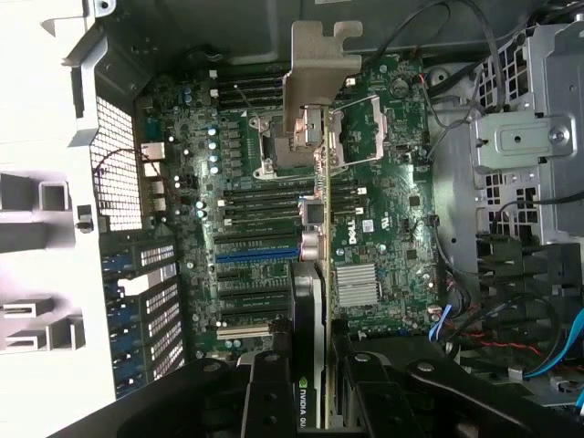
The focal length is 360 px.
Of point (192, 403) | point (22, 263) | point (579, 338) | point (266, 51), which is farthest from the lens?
point (22, 263)

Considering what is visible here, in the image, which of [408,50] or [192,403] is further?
[408,50]

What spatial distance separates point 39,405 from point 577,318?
0.57 m

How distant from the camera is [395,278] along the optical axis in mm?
393

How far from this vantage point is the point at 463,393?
88 millimetres

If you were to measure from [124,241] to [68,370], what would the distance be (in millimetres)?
219

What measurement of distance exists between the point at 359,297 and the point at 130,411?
0.33m

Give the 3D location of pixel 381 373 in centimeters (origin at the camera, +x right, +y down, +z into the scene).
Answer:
(2.5, 4.1, 9.8)

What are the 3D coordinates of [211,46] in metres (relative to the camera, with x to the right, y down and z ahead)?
(-0.079, -0.175, 0.353)

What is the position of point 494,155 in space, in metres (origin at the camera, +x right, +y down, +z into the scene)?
(0.177, -0.059, 0.311)

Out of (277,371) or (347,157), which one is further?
(347,157)

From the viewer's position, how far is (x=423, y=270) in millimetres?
393

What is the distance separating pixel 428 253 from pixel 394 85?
18.5cm

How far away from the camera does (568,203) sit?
31.2 cm

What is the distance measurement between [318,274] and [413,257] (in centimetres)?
27.1

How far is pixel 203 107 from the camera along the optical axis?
1.278ft

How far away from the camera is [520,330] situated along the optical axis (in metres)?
0.32

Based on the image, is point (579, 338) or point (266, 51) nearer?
point (579, 338)

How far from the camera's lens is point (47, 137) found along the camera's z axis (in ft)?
1.35

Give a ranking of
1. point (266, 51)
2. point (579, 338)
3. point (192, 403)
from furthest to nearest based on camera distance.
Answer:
point (266, 51), point (579, 338), point (192, 403)

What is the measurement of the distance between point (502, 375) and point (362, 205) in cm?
20.7

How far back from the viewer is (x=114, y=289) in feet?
0.89

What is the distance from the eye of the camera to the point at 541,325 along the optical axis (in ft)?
1.04
